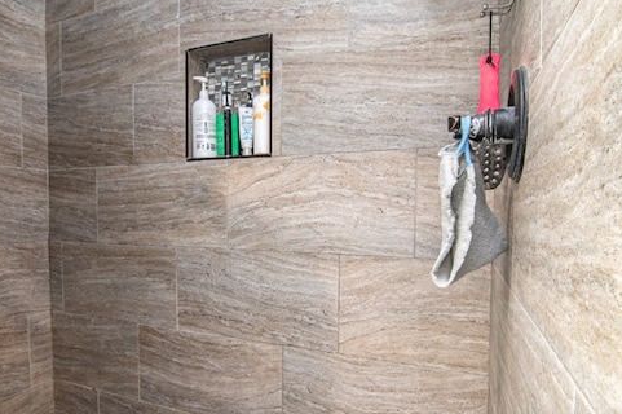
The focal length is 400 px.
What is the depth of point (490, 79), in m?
0.881
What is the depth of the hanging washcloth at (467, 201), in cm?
63.7
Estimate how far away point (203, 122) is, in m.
1.437
